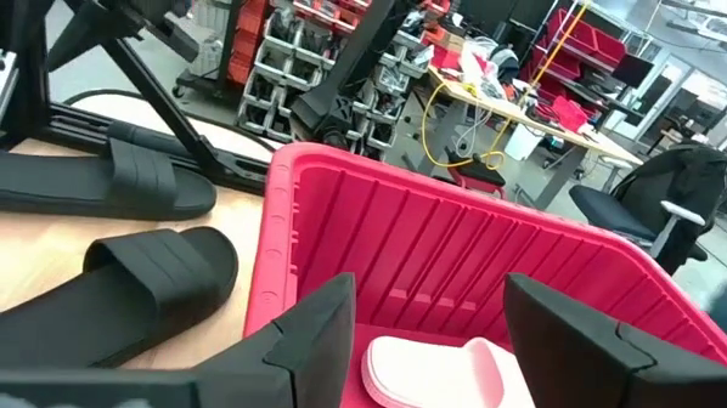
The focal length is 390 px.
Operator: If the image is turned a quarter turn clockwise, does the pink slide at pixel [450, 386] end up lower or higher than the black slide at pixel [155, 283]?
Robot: Lower
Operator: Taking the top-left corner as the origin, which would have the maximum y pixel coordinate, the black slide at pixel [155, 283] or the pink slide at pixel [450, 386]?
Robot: The pink slide
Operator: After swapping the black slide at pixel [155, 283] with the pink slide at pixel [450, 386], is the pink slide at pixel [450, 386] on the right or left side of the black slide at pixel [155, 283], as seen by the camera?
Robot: Left
